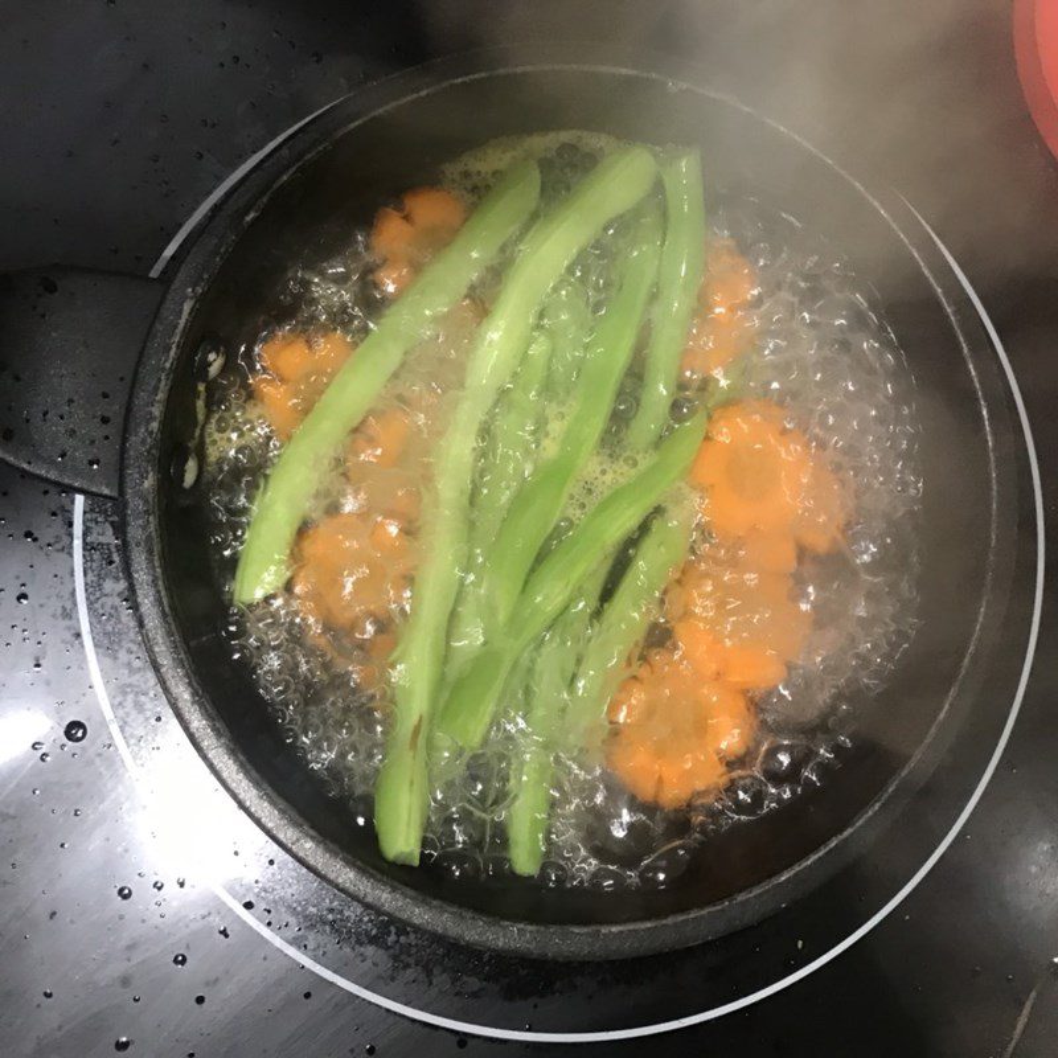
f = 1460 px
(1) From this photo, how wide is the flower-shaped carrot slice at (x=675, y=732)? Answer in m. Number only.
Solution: 0.030
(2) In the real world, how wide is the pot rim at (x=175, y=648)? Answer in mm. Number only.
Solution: 181
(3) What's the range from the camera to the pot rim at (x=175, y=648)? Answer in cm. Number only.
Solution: 29.4
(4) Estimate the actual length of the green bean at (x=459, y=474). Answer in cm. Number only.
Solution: 16.2
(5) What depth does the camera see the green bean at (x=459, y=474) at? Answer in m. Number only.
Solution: 0.324
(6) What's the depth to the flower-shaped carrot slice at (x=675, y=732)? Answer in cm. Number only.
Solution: 33.2
